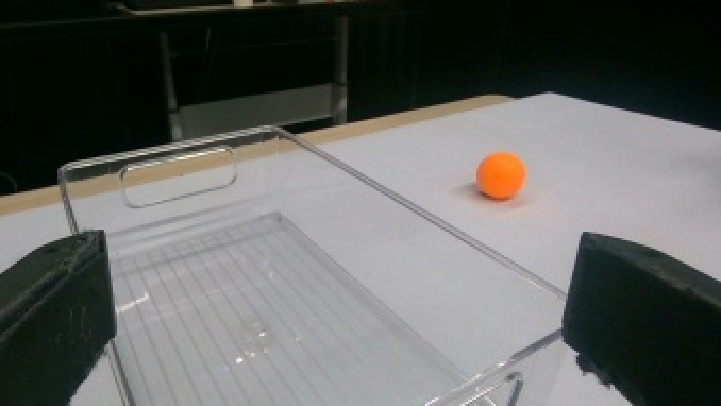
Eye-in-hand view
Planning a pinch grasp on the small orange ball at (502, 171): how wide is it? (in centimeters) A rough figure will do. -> Around 4 centimeters across.
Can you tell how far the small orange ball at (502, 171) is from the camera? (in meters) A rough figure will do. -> Maybe 0.40 meters.
